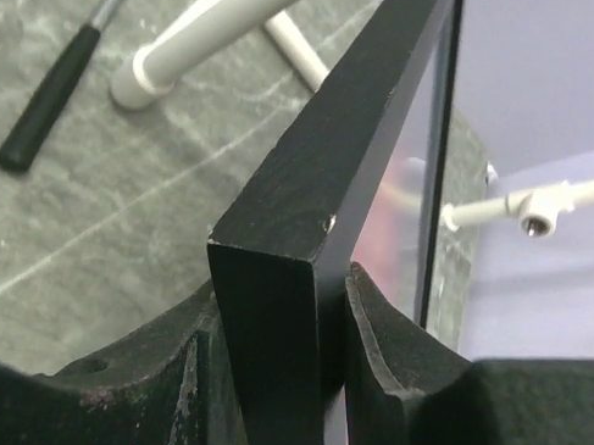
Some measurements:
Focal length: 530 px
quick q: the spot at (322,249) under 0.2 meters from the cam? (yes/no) yes
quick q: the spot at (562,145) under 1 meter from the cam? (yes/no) yes
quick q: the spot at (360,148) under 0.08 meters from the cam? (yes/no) no
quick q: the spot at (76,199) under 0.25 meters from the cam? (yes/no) no
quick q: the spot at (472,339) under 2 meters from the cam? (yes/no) yes
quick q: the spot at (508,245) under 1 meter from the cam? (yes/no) yes
